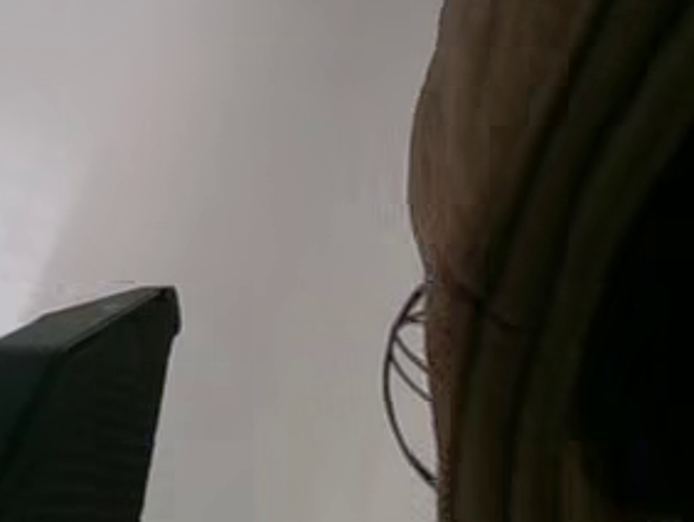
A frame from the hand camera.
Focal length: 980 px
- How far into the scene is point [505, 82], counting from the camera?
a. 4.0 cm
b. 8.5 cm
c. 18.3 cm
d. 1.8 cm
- b
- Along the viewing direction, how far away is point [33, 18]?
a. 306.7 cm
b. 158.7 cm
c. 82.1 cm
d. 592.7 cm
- c
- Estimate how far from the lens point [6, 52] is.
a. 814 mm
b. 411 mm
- a
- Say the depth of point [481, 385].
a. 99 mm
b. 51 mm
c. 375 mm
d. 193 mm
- a
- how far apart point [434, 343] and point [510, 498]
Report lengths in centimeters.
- 1.8 cm
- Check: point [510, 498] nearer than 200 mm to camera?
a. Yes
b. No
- a
